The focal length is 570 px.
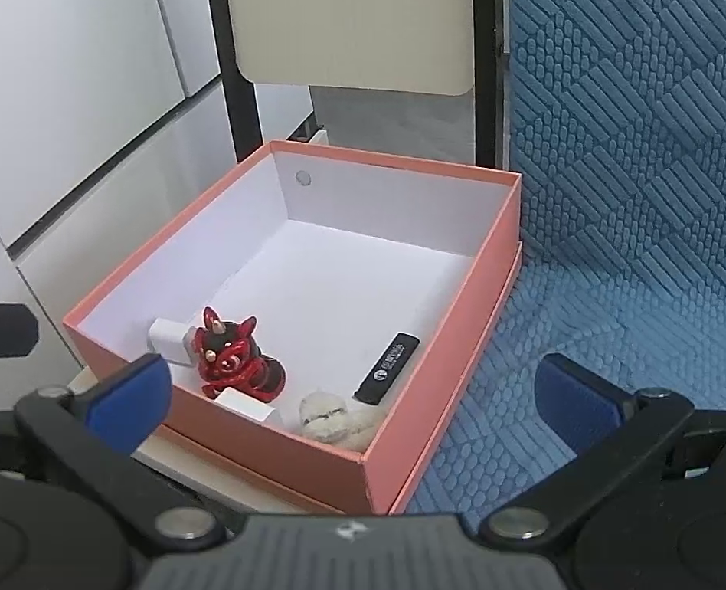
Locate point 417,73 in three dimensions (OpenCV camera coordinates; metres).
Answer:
(0.058, -0.230, 0.558)

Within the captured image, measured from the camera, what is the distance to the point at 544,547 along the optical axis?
0.188 feet

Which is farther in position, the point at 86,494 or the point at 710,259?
the point at 710,259

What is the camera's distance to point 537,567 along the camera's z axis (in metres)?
0.053

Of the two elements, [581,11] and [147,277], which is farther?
[147,277]

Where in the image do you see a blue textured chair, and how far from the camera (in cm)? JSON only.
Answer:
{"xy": [674, 78], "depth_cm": 43.1}

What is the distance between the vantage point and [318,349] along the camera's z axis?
574mm

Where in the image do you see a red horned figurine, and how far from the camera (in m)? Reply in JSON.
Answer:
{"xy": [234, 354], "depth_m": 0.480}

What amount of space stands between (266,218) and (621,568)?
681 millimetres

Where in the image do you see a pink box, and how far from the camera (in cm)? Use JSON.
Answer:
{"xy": [452, 316], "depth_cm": 42.2}

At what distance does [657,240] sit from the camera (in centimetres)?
53.2

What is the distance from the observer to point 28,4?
0.491 meters

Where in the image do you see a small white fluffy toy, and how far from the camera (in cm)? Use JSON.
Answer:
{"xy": [330, 412], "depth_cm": 44.7}

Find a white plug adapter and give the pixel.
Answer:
(166, 342)

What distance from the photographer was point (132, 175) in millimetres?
726

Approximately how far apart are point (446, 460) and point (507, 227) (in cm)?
22.2

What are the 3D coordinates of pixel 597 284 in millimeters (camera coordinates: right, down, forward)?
(253, -6, 577)

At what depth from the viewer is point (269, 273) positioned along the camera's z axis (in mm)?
673

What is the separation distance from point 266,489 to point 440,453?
146 millimetres

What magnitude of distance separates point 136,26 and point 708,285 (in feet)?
2.518

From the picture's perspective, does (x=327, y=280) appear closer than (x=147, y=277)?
No

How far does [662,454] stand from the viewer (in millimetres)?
74
